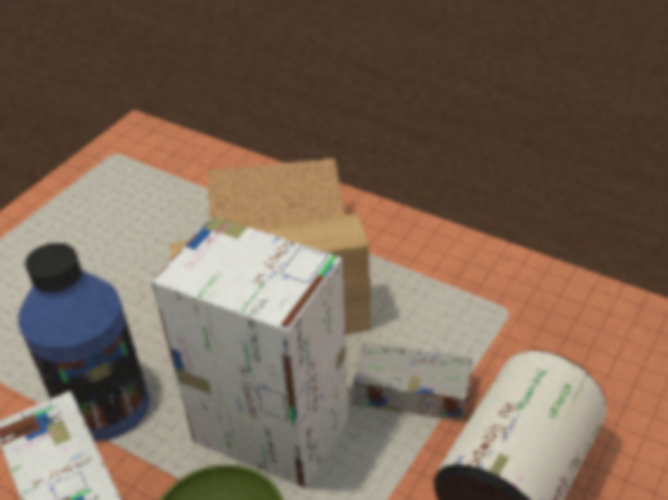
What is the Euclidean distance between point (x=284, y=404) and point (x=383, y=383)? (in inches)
Approx. 4.2 inches

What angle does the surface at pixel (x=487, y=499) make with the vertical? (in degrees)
Approx. 0 deg

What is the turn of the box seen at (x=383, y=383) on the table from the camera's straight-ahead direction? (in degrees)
Approx. 75 deg

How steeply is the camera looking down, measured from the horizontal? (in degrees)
Approx. 42 deg

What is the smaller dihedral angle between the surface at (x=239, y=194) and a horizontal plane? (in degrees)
Approx. 0 deg

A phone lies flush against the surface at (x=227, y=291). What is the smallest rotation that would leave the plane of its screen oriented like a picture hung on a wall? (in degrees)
Approx. 89 deg

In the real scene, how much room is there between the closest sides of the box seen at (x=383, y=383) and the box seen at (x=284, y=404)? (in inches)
Approx. 0.5 inches

